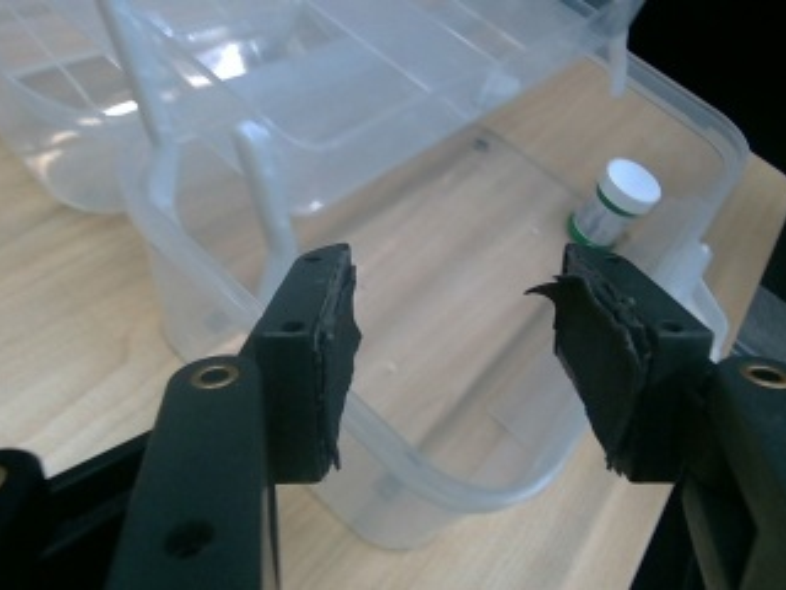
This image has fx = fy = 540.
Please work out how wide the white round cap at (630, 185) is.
About 3.9 cm

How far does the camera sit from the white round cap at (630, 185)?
About 35.0 cm

